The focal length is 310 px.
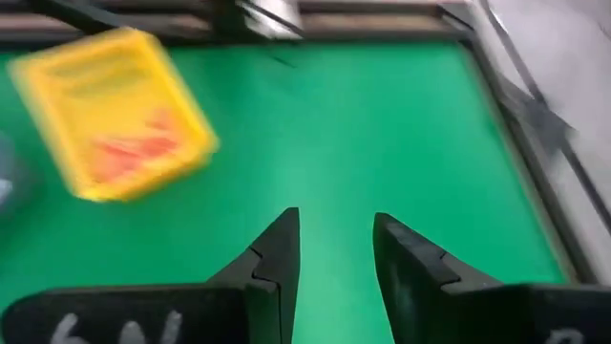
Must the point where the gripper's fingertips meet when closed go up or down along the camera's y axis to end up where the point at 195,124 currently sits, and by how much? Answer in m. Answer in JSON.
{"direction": "up", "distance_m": 0.066}

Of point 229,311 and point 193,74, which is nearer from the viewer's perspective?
point 229,311

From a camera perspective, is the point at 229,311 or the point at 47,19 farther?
the point at 47,19

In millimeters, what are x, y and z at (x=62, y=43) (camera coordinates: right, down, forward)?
(-274, -144, 340)

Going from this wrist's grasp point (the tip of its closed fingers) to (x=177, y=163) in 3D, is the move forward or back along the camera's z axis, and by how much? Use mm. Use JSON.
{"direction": "forward", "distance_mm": 192}

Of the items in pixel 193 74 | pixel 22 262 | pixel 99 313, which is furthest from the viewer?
pixel 193 74

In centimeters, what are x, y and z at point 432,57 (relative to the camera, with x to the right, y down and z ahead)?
(19.3, -17.8, 47.3)

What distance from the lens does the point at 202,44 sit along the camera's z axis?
0.396m

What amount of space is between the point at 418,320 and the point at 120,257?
0.298m

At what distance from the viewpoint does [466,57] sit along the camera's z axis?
1.606 ft

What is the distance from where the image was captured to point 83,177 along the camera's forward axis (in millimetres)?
266

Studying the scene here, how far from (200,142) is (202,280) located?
0.434ft

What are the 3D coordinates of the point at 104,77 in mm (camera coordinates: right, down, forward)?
(-215, -101, 323)

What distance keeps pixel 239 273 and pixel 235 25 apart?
1.323 ft

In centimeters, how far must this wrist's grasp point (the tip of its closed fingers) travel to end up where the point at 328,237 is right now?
22.7

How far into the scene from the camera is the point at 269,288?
6.2 centimetres

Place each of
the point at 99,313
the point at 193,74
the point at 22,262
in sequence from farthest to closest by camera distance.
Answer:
the point at 193,74
the point at 22,262
the point at 99,313

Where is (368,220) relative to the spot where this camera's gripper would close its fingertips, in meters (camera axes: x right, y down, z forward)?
(0.058, 0.035, 0.238)

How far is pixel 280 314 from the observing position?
0.073 meters

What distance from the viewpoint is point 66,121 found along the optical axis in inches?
11.83

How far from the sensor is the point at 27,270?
27.0 cm

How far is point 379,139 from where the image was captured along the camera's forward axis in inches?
15.45

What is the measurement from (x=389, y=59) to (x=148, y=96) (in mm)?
326

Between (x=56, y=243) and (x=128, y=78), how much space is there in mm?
181

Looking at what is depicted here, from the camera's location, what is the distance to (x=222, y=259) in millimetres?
302

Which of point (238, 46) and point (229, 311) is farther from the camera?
point (238, 46)

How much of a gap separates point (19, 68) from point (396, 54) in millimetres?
468
